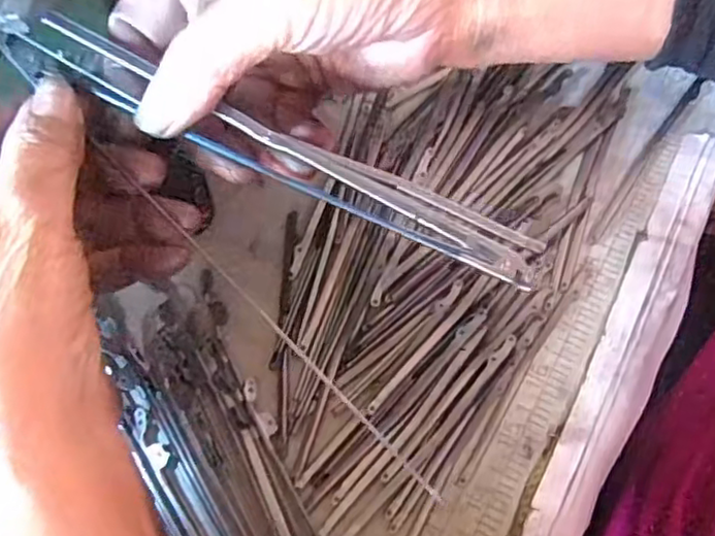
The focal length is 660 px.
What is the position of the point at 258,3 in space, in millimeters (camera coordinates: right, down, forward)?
(-28, -75, 203)

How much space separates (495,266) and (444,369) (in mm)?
50

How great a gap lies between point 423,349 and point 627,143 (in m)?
0.127

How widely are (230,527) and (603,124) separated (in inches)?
8.55

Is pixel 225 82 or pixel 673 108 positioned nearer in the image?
pixel 225 82

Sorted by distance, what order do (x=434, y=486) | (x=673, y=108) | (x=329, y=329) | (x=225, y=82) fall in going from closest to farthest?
(x=225, y=82) < (x=434, y=486) < (x=329, y=329) < (x=673, y=108)

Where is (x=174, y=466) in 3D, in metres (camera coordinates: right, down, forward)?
(-0.065, 0.073, 0.241)

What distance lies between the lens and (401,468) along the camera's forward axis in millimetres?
233

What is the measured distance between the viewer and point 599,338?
246 mm

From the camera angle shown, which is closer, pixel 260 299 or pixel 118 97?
pixel 118 97

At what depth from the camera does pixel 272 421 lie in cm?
24.2

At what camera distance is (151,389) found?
0.826ft

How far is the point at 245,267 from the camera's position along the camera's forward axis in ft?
0.886

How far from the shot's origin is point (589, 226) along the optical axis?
10.45 inches

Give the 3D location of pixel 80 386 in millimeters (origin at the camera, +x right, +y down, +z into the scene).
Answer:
(-69, 31, 173)

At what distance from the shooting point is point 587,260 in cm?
26.0

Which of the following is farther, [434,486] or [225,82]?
[434,486]

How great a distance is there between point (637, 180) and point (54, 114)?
0.215 metres

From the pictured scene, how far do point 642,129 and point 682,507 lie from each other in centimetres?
17.1

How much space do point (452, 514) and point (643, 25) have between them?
0.191m

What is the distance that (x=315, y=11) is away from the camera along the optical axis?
0.204 m

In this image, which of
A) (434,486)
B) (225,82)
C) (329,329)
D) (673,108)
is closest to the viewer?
(225,82)

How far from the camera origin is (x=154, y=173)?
0.724 ft
